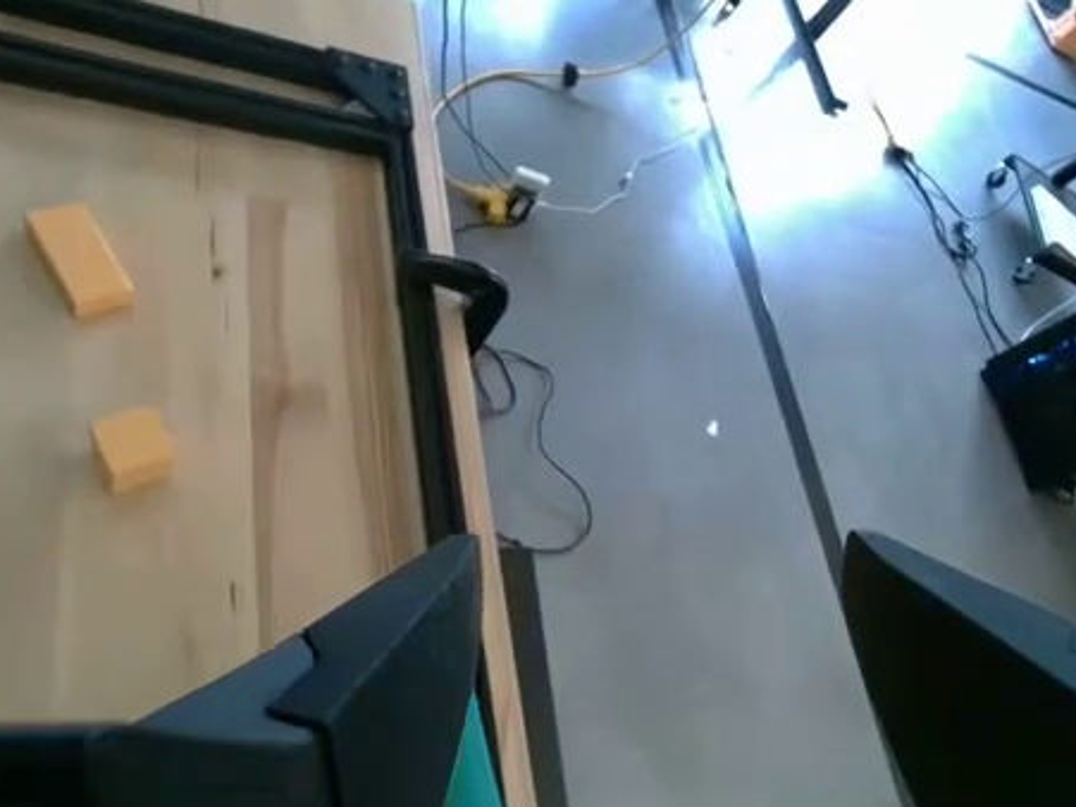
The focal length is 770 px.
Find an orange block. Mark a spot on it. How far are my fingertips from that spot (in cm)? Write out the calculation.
Where the fingertips would meet: pixel (670, 563), depth ≈ 10.9 cm
Orange block: pixel (63, 228), depth ≈ 41.5 cm
Ahead = object depth - fingertip depth = 41.5 - 10.9 = 30.6 cm
Right of the fingertips ≈ -30.0 cm
Down from the fingertips ≈ -12.9 cm
Straight-line distance = sqrt(ahead^2 + right^2 + down^2) = sqrt(30.6^2 + (-30.0)^2 + (-12.9)^2) = 44.8 cm
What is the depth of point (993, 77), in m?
3.84
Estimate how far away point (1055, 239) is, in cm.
302.5
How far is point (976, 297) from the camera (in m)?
2.81
